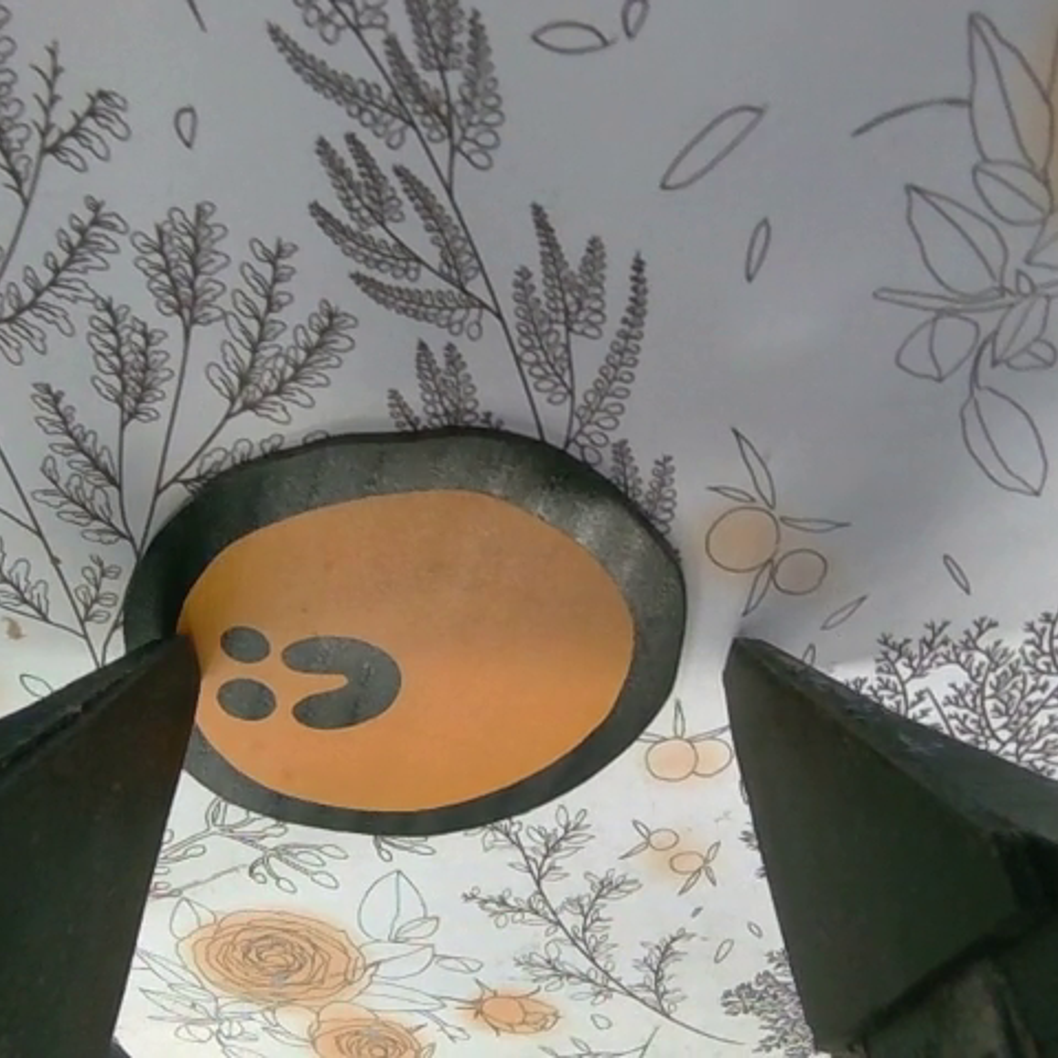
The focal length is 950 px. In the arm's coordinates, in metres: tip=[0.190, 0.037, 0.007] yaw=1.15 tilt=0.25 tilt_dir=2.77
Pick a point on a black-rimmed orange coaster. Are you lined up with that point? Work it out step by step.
Black-rimmed orange coaster: pixel (417, 589)
Going straight down, the gripper lands at: (457, 658)
Gap right in the image ~ -0.006 m
Gap up in the image ~ 0.014 m
Image right, in the arm's axes = (cos(yaw), sin(yaw)) = (cos(1.15), sin(1.15)) = (0.408, 0.913)
Image up, in the arm's axes = (-sin(yaw), cos(yaw)) = (-0.913, 0.408)
Move = gap right * image right + gap up * image up = -0.006 * (0.408, 0.913) + 0.014 * (-0.913, 0.408) = (-0.015, 0.000) m
New position = tip + move = (0.190, 0.037) + (-0.015, 0.000) = (0.175, 0.037) m
Distance to move = sqrt((-0.015)**2 + 0.000**2) = 0.015 m
Lined up (within 0.02 m)? 0.015 < 0.02, so yes
